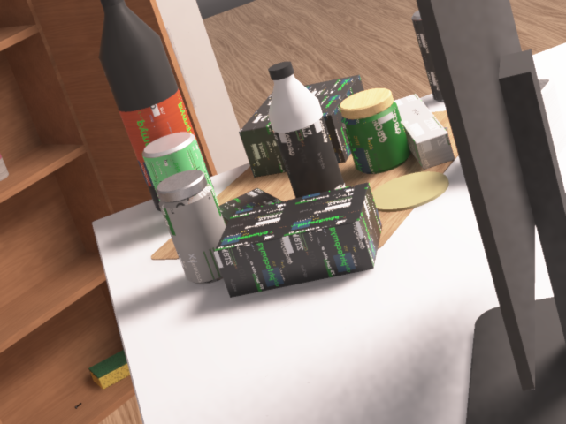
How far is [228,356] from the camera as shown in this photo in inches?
50.53

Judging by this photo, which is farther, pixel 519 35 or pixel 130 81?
pixel 519 35

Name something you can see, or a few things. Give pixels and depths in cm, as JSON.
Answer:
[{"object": "coaster", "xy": [409, 191], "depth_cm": 152.0}, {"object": "bottle", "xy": [141, 82], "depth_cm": 165.5}]

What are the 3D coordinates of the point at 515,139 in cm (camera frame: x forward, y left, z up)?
(96.6, -18.2, 5.7)

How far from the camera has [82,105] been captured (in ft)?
8.43

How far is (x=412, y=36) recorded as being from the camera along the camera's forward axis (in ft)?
15.35

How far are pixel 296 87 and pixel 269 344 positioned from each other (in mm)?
380

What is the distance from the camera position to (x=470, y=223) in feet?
4.58

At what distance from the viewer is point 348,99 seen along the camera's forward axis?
5.337 feet

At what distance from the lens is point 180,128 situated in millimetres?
1697

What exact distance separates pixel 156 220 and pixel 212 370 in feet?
1.59

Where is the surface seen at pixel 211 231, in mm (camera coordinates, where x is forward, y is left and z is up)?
(1442, 83, -23)

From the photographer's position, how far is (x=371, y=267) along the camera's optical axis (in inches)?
53.58

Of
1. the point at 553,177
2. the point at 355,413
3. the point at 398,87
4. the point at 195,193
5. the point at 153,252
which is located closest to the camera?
the point at 553,177

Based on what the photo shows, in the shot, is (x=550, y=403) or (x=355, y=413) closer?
(x=550, y=403)

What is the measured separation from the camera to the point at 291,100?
59.67 inches

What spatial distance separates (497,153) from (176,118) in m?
0.89

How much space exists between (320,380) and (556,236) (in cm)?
29.9
